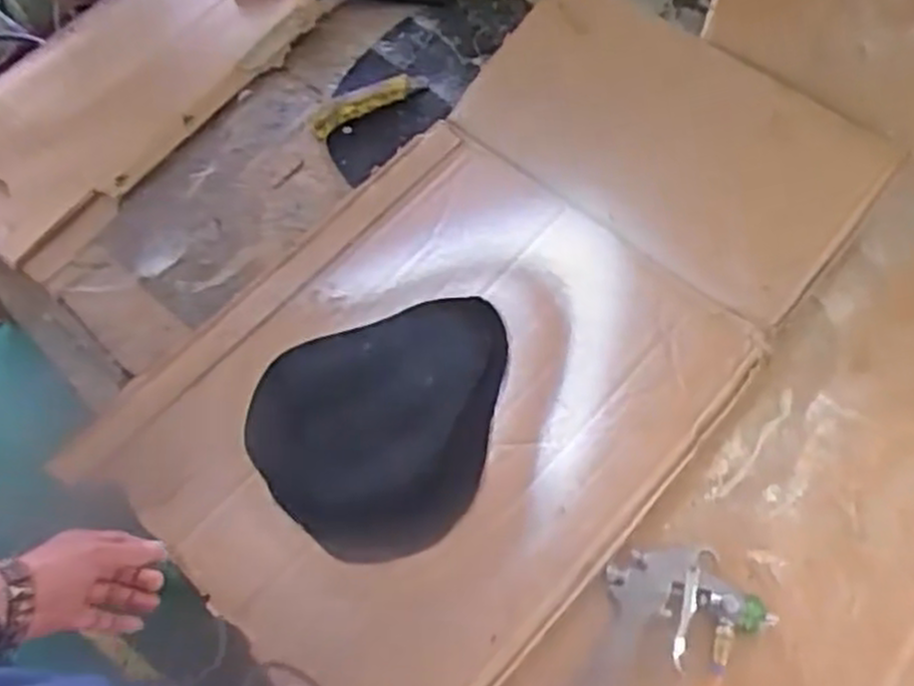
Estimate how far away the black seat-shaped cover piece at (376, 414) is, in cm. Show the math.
Edge pixels: (384, 318), (384, 563)
True size ≈ 24.0 cm
Size in the image = 563 - 318 = 245 px
Focal length ≈ 790 px
Depth = focal length · true size / size in the image = 790 · 24.0 / 245 = 77.4 cm
